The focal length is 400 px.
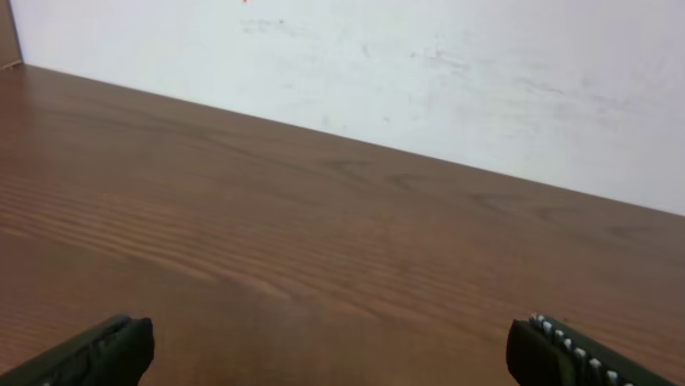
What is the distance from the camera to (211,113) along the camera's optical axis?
0.582 meters

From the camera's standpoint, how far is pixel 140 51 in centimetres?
56.7

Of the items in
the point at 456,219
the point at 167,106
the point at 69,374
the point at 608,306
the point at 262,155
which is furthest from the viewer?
the point at 167,106

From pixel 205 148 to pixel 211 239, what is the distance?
17.6cm

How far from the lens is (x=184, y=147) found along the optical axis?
0.485 metres

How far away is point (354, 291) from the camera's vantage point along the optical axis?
1.104ft

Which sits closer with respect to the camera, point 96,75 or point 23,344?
point 23,344

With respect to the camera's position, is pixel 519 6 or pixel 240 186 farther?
pixel 519 6

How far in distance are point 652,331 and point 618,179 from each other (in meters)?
0.299

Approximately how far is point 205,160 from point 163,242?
151 millimetres

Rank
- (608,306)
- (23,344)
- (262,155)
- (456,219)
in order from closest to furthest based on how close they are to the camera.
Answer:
1. (23,344)
2. (608,306)
3. (456,219)
4. (262,155)

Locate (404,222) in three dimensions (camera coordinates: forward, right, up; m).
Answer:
(0.442, 0.069, -0.033)

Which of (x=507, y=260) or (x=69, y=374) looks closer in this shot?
(x=69, y=374)

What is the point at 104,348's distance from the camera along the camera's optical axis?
8.0 centimetres

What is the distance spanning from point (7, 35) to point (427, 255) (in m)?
0.658

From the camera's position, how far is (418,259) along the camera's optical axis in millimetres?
392

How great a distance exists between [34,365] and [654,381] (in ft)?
0.340

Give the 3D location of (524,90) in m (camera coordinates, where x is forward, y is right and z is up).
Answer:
(0.545, 0.250, 0.141)

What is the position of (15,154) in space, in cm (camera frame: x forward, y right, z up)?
(40.3, -34.3, 4.0)

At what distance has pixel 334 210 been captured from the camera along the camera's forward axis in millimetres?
435

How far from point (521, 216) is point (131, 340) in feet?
1.647

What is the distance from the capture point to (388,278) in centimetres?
35.9

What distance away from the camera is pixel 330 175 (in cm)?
49.9
